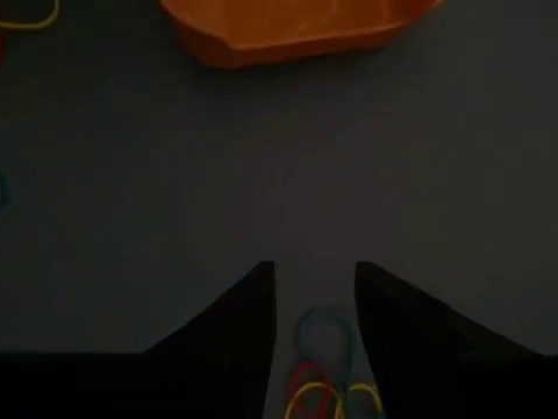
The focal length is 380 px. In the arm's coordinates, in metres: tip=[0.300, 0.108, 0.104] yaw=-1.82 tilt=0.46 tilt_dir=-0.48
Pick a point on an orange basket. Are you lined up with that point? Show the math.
Orange basket: pixel (237, 33)
Where the gripper would land: (280, 259)
Offset right in the picture ≈ -0.027 m
Offset up in the picture ≈ 0.137 m
Picture right, in the arm's axes = (cos(yaw), sin(yaw)) = (cos(-1.82), sin(-1.82)) = (-0.247, -0.969)
Picture up, in the arm's axes = (-sin(yaw), cos(yaw)) = (0.969, -0.247)
Move = offset right × picture right + offset up × picture up = -0.027 × (-0.247, -0.969) + 0.137 × (0.969, -0.247) = (0.139, -0.008) m
Target = tip + move = (0.300, 0.108) + (0.139, -0.008) = (0.439, 0.100) m
Distance to move = √(0.139² + (-0.008)²) = 0.139 m
Lined up (within 0.02 m)? 0.139 ≥ 0.02, so no
